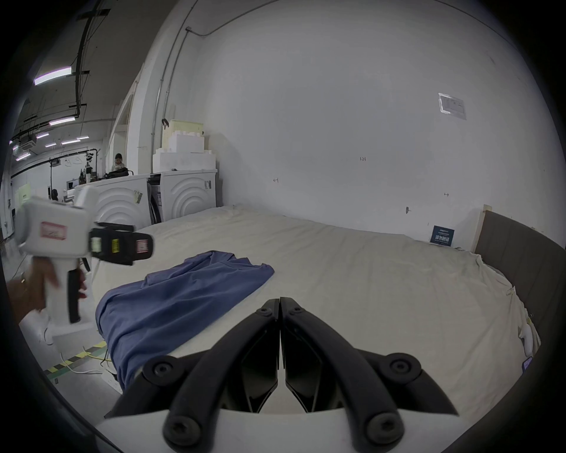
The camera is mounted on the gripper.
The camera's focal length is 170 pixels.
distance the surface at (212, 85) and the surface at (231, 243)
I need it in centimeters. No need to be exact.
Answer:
192
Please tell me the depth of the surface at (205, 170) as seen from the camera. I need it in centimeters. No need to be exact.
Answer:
132
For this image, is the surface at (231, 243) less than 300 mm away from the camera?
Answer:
no
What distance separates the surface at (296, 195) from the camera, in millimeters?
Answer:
1242
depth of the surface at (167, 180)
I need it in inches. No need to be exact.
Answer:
40
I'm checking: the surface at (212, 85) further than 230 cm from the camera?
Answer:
no
